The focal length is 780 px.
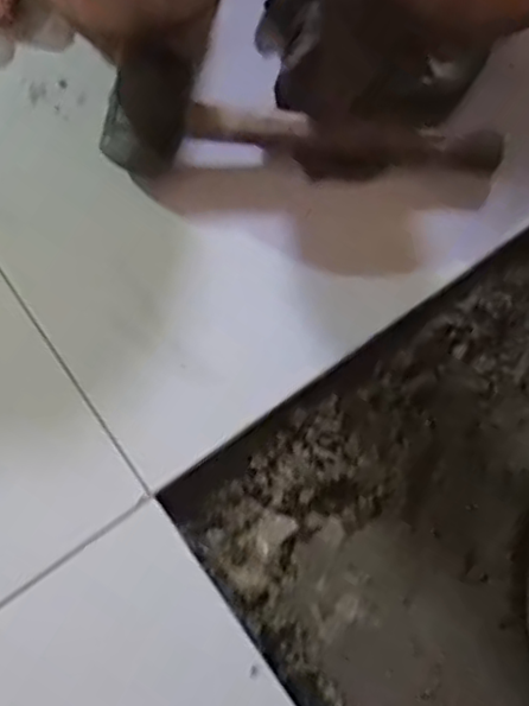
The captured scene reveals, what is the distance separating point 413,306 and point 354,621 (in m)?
0.219

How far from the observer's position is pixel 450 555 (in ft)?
1.791

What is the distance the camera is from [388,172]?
0.551 meters

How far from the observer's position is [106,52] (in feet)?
1.876

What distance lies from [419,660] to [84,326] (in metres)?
0.317

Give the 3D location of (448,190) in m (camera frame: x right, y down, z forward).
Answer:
(0.131, -0.116, 0.554)

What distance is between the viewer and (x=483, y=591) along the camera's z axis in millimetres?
541

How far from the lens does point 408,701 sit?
521 mm

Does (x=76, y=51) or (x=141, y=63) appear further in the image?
(x=76, y=51)

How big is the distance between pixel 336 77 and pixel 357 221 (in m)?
0.100

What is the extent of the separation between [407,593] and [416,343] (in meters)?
0.171

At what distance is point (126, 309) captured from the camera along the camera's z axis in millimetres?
543

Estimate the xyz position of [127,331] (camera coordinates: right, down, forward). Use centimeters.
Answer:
(-9.7, -1.5, 54.3)

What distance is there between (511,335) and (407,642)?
0.225 m

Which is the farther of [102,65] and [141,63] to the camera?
[102,65]

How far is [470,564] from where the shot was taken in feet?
1.791

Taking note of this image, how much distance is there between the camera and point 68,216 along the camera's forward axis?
54.5 cm

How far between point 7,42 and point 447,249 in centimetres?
36.3

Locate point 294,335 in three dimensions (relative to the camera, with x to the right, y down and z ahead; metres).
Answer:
(0.021, -0.013, 0.553)

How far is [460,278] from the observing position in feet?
1.844

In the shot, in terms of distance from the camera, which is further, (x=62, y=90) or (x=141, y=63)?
(x=62, y=90)
